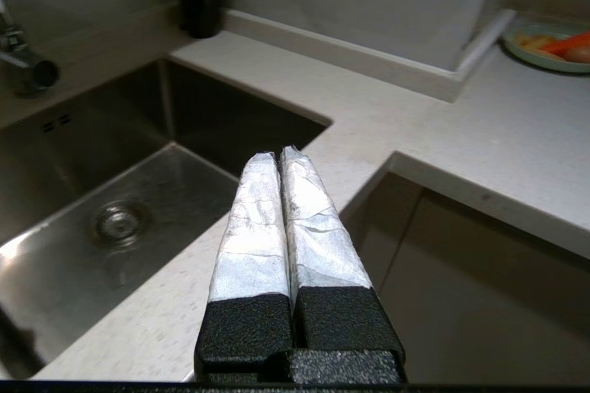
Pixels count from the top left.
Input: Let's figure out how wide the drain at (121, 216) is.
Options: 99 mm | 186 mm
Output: 99 mm
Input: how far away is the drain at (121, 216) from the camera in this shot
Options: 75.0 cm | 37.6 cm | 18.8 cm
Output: 75.0 cm
